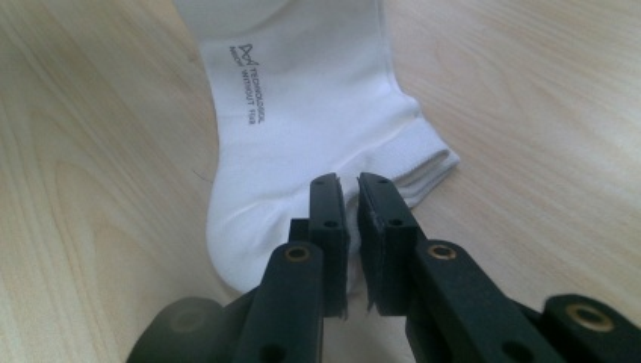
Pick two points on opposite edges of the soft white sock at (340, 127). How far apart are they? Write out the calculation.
True size ≈ 8.6 cm
Endpoints: (219, 144), (423, 117)
Size in pixels = √((423 - 219)² + (144 - 117)²) = 206 px
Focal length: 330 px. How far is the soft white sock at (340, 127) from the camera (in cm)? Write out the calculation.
Distance = focal length · true size / size in pixels = 330 · 8.6 / 206 = 13.8 cm
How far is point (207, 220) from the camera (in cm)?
11.9
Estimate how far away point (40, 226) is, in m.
0.132
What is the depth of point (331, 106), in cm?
14.2
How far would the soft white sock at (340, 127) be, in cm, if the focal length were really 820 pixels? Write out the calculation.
Distance = focal length · true size / size in pixels = 820 · 8.6 / 206 = 34.2 cm
